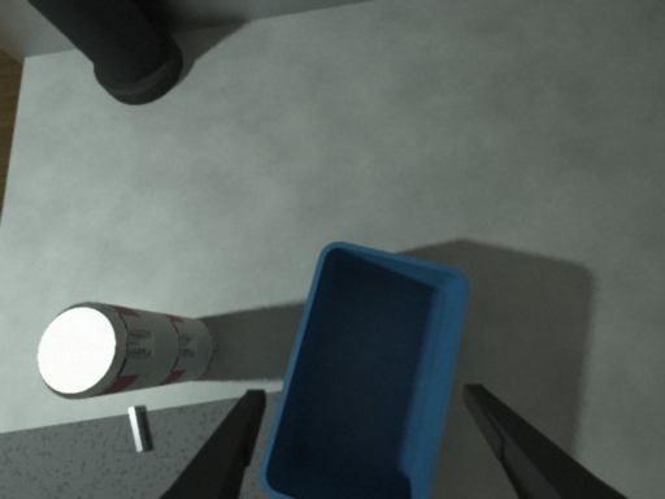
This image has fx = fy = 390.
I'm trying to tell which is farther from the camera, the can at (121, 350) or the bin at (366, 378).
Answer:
the bin
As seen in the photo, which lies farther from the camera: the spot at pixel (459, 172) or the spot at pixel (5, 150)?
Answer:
the spot at pixel (5, 150)
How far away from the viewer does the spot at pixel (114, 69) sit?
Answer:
approximately 37.8 centimeters
